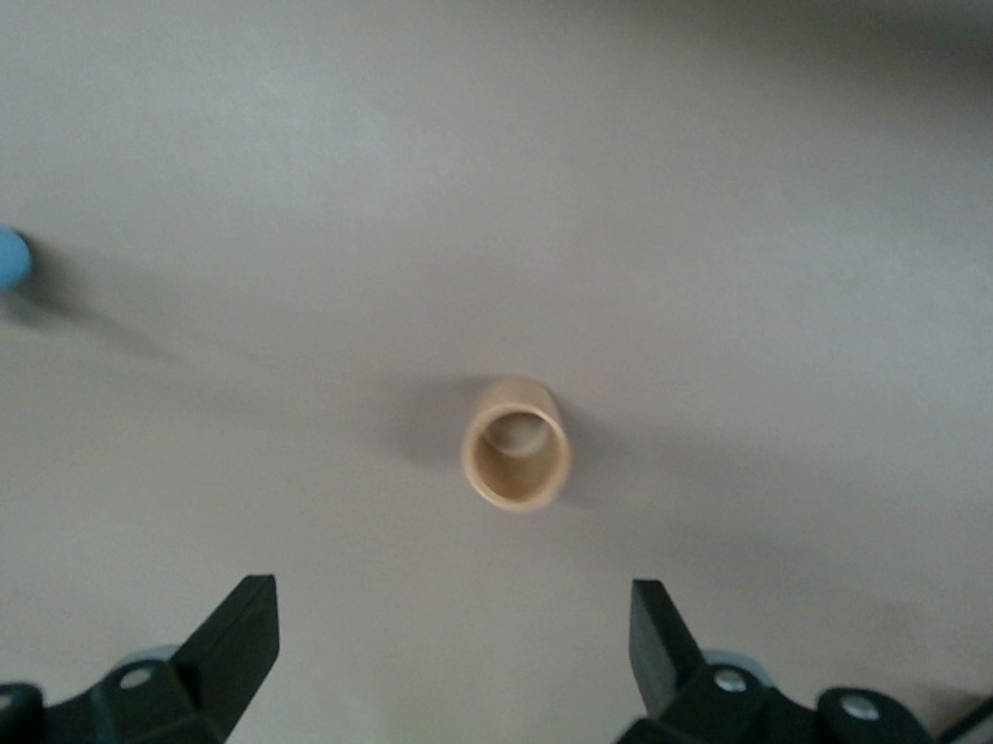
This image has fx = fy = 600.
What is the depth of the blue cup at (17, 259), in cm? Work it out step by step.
True size: about 5.4 cm
Opposite edges: (17, 230), (17, 287)
Apparent size = 287 - 230 = 57 px
Distance = focal length * true size / apparent size = 600 * 5.4 / 57 = 56.8 cm
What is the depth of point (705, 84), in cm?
51.5
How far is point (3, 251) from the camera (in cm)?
52.8
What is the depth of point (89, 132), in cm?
53.8
